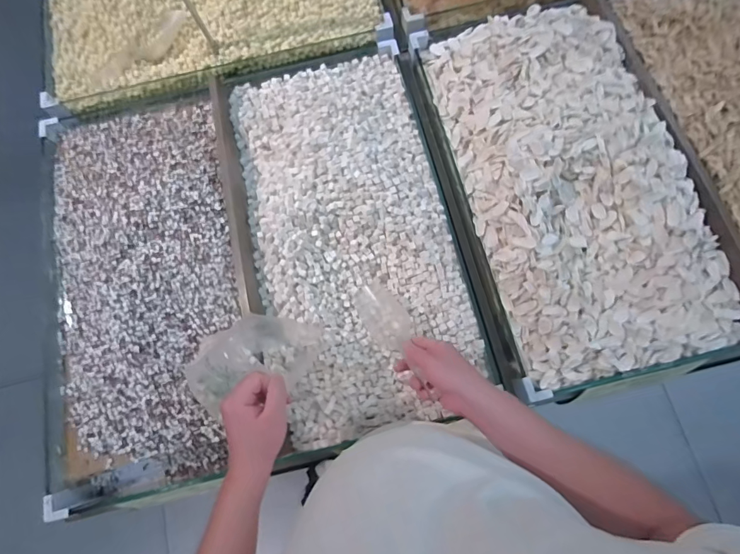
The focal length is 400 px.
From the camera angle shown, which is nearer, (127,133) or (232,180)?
(232,180)

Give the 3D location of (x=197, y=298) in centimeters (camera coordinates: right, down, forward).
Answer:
(-31.3, 3.8, 73.2)

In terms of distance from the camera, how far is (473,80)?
2.604ft

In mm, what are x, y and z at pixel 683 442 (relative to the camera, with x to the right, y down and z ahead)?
(1064, 561, 1366)

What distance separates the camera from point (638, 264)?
0.684 m

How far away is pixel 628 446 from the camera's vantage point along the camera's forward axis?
155.7 centimetres

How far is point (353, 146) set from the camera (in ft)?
2.459

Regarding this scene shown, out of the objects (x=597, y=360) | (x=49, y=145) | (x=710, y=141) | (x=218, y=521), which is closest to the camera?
(x=218, y=521)

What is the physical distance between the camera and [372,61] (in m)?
0.869

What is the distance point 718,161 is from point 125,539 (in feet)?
7.787

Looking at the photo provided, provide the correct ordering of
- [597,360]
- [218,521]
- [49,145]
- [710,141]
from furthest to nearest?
1. [49,145]
2. [710,141]
3. [597,360]
4. [218,521]

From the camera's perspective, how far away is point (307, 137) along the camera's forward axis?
2.442 feet

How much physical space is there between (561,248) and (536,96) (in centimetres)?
28.8

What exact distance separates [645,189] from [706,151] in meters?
0.163

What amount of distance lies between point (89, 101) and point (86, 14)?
0.682ft

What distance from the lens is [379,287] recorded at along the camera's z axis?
747 mm

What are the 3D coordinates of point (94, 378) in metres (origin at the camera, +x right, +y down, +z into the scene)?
(-0.477, 0.175, 0.698)

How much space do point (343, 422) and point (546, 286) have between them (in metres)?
0.402

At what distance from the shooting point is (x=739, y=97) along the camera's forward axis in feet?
2.389

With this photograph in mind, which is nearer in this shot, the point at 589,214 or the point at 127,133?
the point at 589,214

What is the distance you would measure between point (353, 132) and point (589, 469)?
63.4cm

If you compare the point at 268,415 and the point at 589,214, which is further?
the point at 589,214

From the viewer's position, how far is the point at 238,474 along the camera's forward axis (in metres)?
0.465
